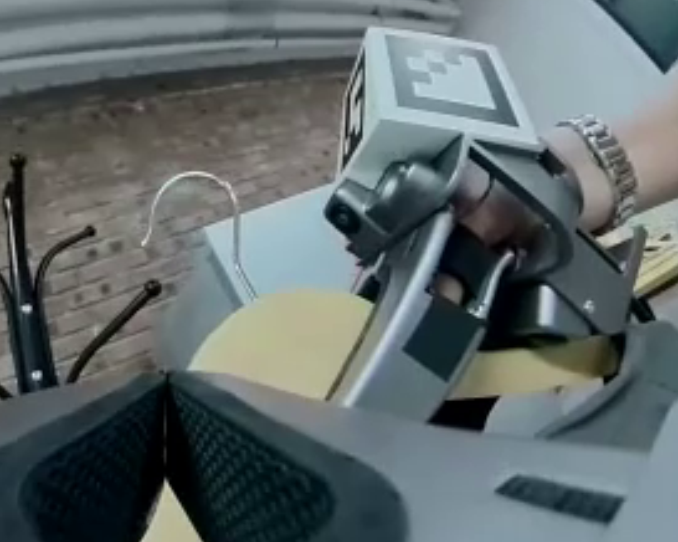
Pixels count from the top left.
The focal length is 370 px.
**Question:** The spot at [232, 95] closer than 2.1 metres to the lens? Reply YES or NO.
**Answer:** YES.

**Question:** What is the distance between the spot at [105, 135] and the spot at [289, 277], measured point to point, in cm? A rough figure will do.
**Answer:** 102

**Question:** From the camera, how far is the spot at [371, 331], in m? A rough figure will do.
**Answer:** 0.14

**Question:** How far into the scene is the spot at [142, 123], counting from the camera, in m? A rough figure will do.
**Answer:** 1.18

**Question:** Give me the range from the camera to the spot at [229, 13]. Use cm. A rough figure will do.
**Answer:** 130

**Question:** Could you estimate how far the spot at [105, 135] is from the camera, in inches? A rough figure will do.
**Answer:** 42

